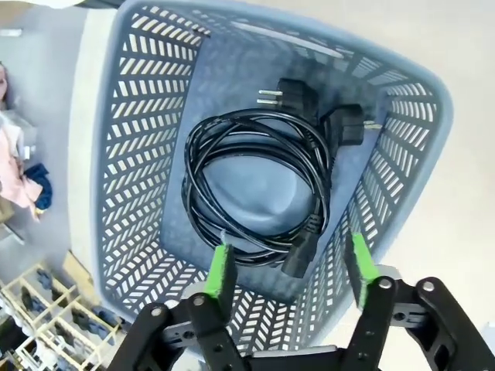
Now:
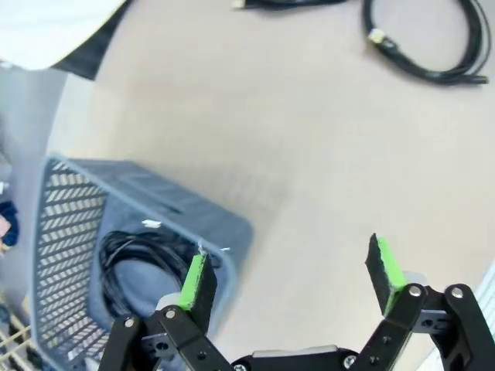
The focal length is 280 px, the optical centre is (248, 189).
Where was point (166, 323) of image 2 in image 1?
on the gripper
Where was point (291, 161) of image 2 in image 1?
[421, 22]
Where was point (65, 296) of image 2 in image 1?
[136, 222]
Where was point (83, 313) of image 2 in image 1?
[156, 245]
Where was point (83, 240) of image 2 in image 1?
[162, 140]
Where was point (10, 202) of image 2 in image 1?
[39, 165]
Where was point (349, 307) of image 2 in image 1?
[483, 189]
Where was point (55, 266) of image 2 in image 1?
[126, 175]
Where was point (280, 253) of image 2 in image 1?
hidden
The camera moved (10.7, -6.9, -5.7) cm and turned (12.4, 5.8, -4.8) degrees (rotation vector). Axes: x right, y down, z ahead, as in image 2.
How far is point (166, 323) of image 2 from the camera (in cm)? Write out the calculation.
Same point in image 1: it moves with the camera, so can't triangulate
Estimated depth ≈ 8.8 cm
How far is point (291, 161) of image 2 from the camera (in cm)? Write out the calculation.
Same point in image 1: (421, 22)
Lens distortion: too large to triangulate
Estimated depth ≈ 29.9 cm
